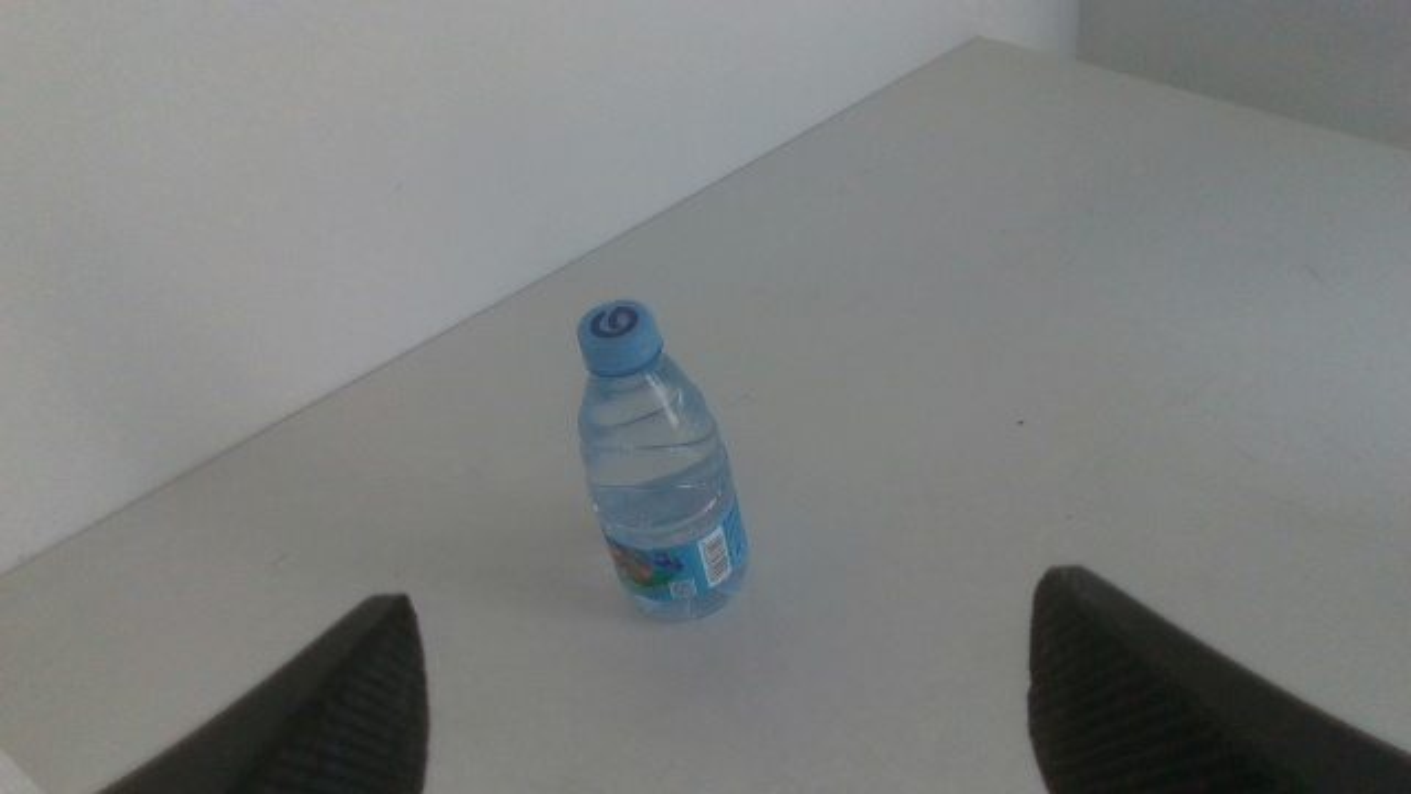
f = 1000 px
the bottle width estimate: 6.1 cm
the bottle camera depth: 41.3 cm
